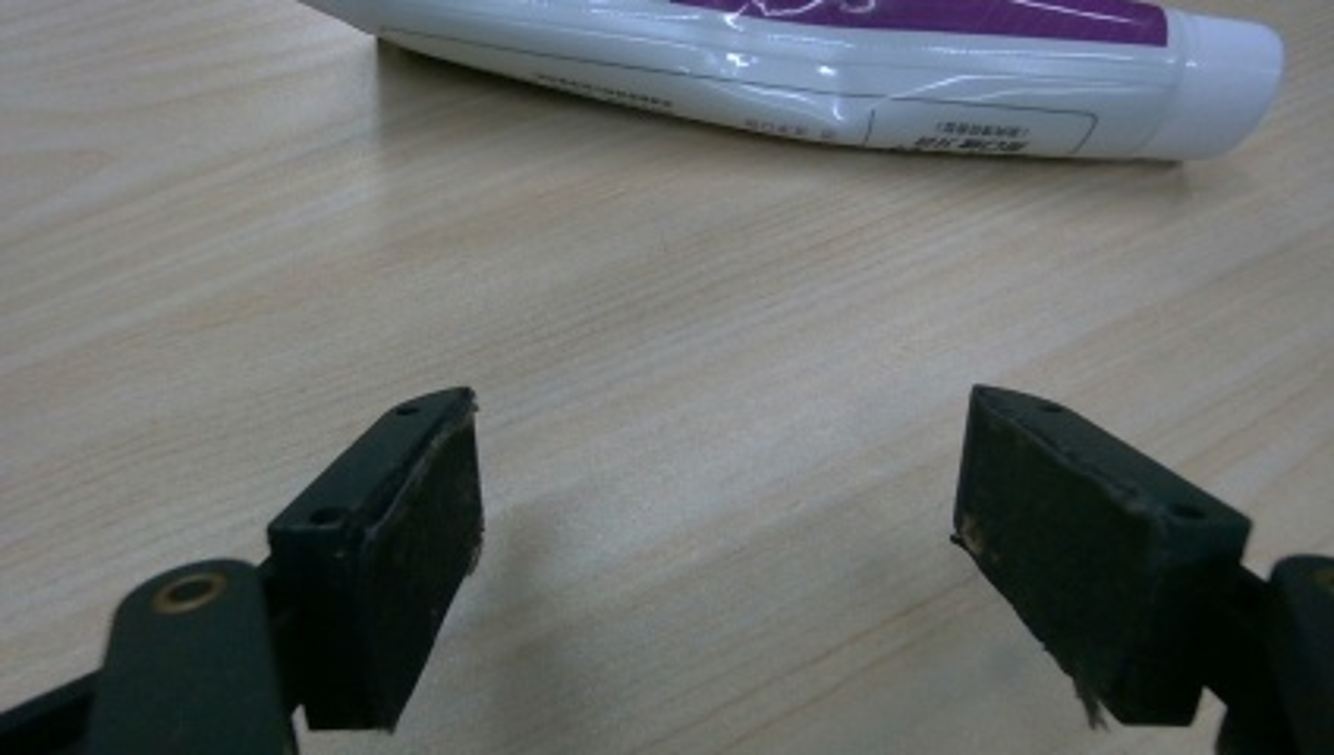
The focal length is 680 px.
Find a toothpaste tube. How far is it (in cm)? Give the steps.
Location: (819, 64)
Edge pixels: (418, 52), (1279, 86)
Apparent size = √((1279 − 418)² + (86 − 52)²) = 862 px
Actual size ≈ 18.6 cm
Depth = focal length × actual size ÷ apparent size = 680 × 18.6 ÷ 862 = 14.7 cm
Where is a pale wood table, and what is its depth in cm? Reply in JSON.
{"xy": [476, 284], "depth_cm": 13.8}
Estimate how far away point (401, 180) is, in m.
0.152
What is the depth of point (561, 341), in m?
0.133
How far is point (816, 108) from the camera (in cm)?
15.0
